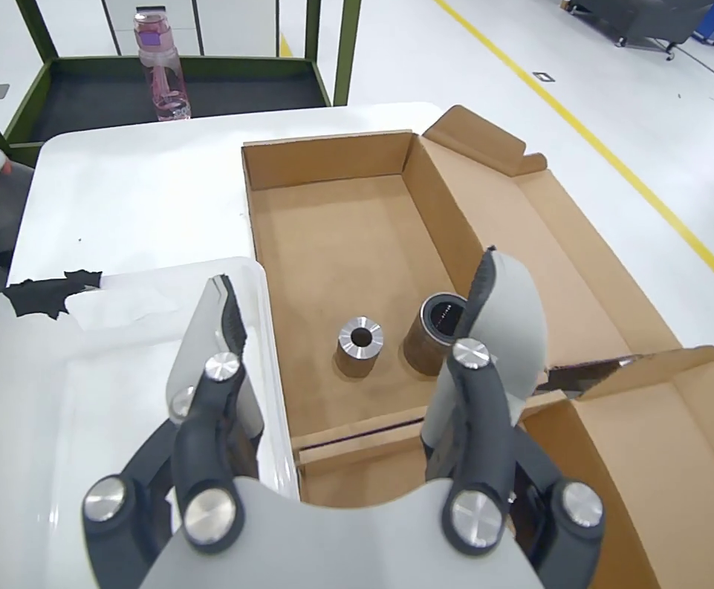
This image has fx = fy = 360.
Input: Does the pink drink bottle @ (160, 70) appear closer to the camera than the spot at pixel (437, 141) in this picture? Return JSON.
Output: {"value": false}
Input: Does the spot at pixel (108, 269) appear closer to the camera than the spot at pixel (536, 125) in this picture? Return JSON.
Output: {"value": true}
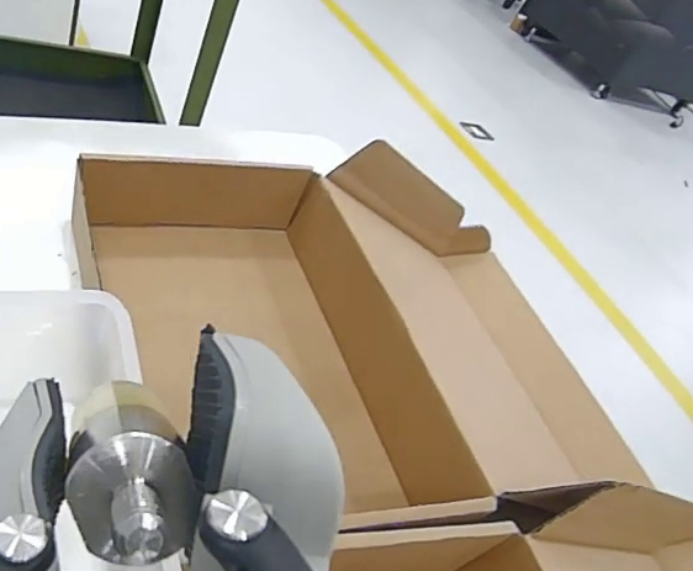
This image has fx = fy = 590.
Input: Does the spot at pixel (99, 355) appear closer to the camera than the spot at pixel (275, 33) in this picture? Return JSON.
Output: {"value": true}
Input: Does the spot at pixel (503, 342) appear closer to the camera than the spot at pixel (577, 297) in this picture? Return JSON.
Output: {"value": true}
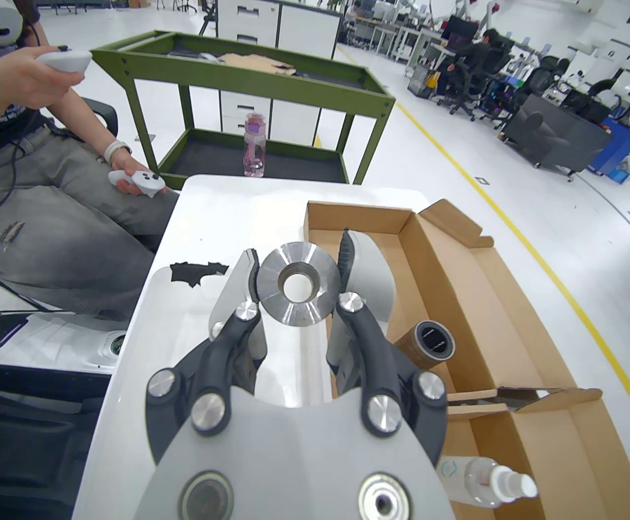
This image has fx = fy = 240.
Input: Does the spot at pixel (559, 169) appear closer to the camera than the spot at pixel (161, 340) in this picture? Return JSON.
Output: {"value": false}
Input: Does the spot at pixel (403, 167) appear closer to the camera than the spot at pixel (166, 73) in this picture? Return JSON.
Output: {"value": false}
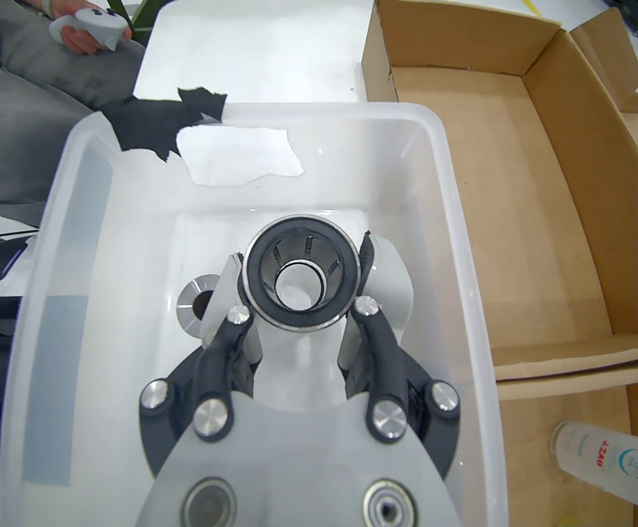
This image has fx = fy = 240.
Input: Does the spot at pixel (516, 18) appear closer to the camera than the spot at pixel (233, 116) in this picture? Return JSON.
Output: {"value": false}
Input: Does the spot at pixel (510, 476) appear closer to the camera than the spot at pixel (390, 381) in this picture? Return JSON.
Output: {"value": false}
